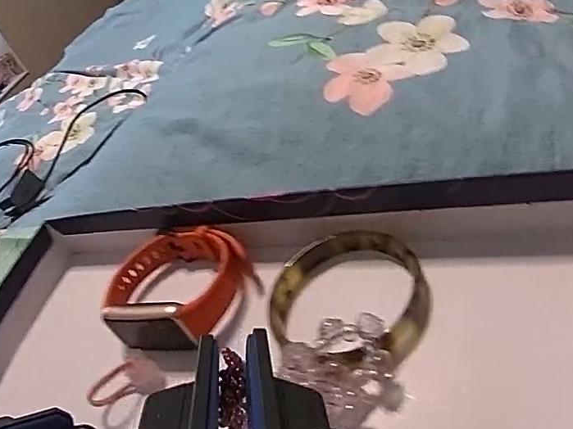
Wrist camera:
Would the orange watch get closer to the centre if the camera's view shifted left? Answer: Yes.
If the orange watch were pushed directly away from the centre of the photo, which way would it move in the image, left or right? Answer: Left.
